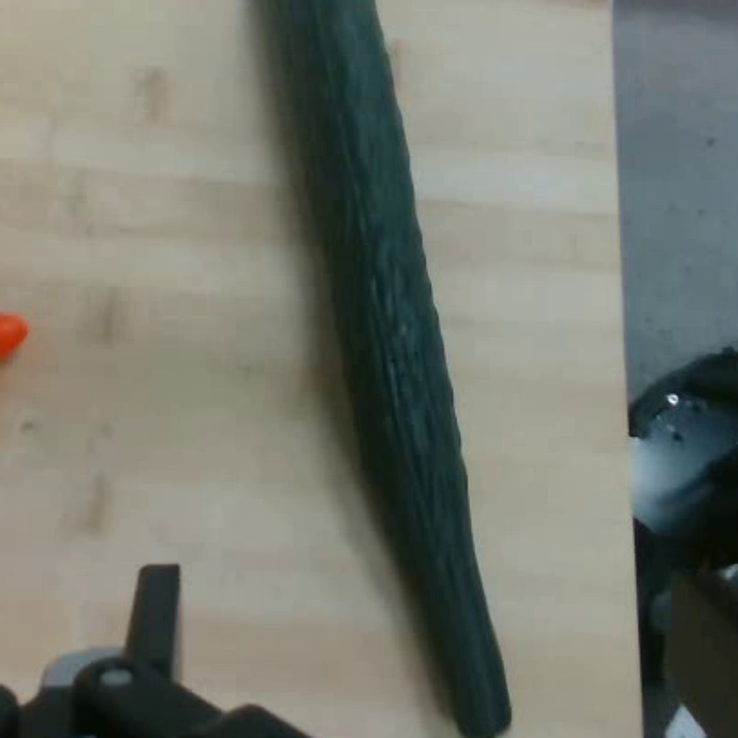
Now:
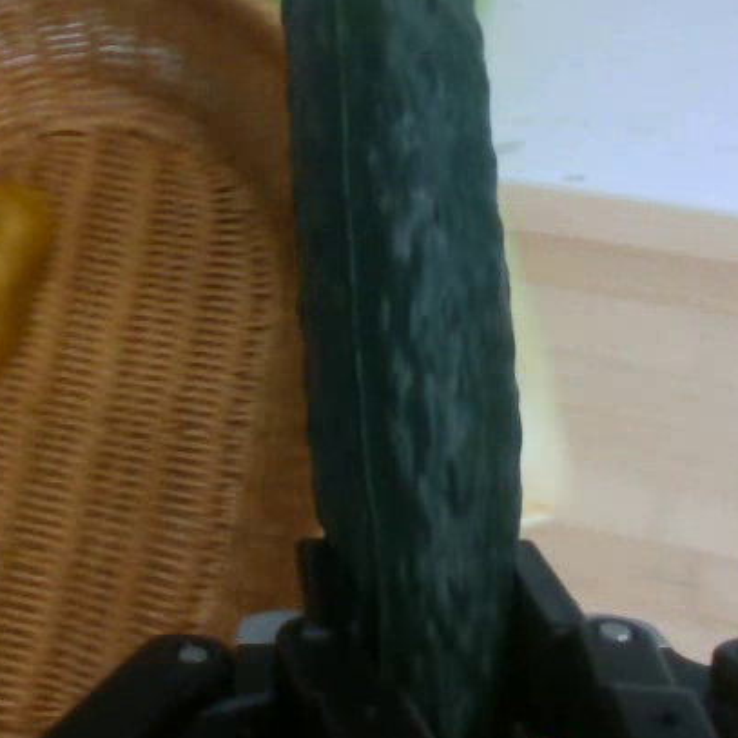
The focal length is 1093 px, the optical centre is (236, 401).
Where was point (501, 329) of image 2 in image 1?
out of view
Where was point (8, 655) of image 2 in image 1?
out of view
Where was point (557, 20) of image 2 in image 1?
out of view
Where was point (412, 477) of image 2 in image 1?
out of view
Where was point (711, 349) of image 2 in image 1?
out of view
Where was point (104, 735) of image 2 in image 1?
out of view
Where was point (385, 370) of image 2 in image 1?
out of view
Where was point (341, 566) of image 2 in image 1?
out of view
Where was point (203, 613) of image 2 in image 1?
out of view
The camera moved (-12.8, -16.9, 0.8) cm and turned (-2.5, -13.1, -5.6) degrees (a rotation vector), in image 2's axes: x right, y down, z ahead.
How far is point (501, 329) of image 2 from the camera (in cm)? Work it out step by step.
Match in image 1: out of view, so can't triangulate
Estimated depth ≈ 15.5 cm
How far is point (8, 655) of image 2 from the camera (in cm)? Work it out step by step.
Match in image 1: out of view, so can't triangulate
Estimated depth ≈ 44.4 cm
